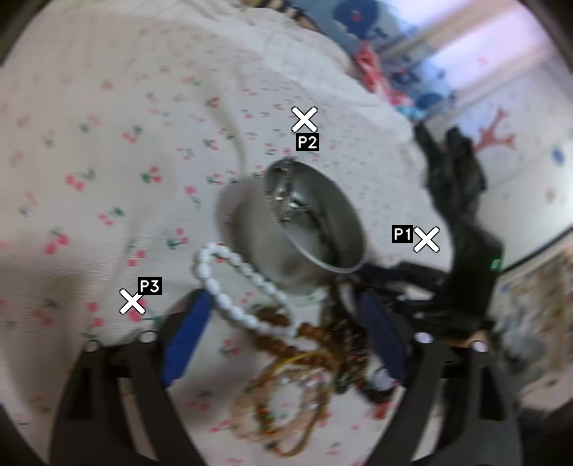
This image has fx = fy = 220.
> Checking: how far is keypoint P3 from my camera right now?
3.1 in.
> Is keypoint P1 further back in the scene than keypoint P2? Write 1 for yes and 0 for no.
1
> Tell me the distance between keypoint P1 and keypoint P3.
23.2 in.
